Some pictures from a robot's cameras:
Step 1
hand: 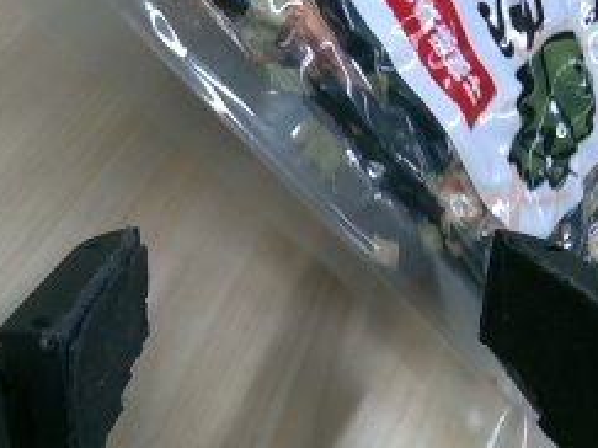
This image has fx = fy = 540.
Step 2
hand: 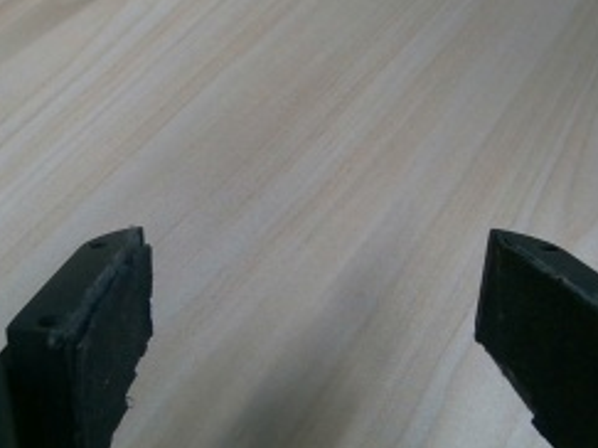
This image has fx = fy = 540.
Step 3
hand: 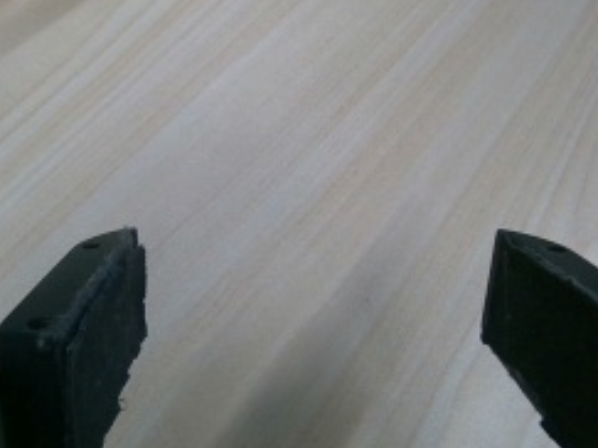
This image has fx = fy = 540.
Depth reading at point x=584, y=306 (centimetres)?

7.7 centimetres

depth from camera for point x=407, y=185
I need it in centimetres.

16.4 centimetres

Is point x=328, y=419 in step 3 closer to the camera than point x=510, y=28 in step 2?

yes

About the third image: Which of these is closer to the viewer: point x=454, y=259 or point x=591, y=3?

point x=454, y=259

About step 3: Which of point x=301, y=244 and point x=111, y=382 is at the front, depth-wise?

point x=111, y=382

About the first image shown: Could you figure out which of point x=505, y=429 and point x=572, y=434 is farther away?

point x=505, y=429

